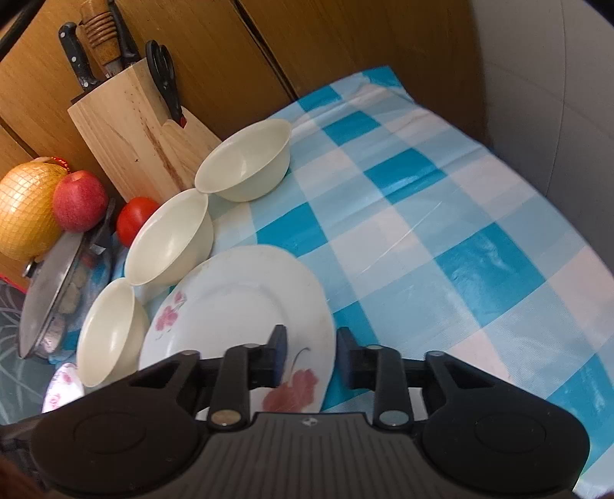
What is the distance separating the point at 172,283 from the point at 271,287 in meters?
0.11

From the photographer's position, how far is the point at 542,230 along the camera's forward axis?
14.5 cm

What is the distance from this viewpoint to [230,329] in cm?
20.3

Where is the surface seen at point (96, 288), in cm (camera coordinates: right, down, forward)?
(-28.2, 2.9, 30.4)

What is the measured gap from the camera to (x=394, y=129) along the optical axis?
260 mm

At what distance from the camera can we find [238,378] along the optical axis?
74 mm

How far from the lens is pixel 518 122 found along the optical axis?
0.39 metres

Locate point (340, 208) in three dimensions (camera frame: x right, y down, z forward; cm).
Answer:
(2.5, -4.7, 22.9)

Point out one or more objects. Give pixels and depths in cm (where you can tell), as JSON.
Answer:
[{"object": "pink-rimmed plate", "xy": [61, 388]}, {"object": "tomato", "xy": [134, 219], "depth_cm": 29.8}, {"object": "netted melon", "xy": [27, 207]}, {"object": "wooden knife block", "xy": [134, 127], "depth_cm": 25.3}, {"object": "apple", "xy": [79, 200], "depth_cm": 25.3}, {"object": "wall", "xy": [545, 96]}]

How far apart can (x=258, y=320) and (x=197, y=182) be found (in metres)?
0.17

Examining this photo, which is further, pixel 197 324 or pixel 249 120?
pixel 249 120

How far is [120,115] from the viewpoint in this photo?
0.23 m

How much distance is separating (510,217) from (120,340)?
37.3 centimetres

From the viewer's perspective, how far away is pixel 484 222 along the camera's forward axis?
168 millimetres

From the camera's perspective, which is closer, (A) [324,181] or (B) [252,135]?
(A) [324,181]

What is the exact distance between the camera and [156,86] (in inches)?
9.41

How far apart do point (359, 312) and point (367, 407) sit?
2.33 inches
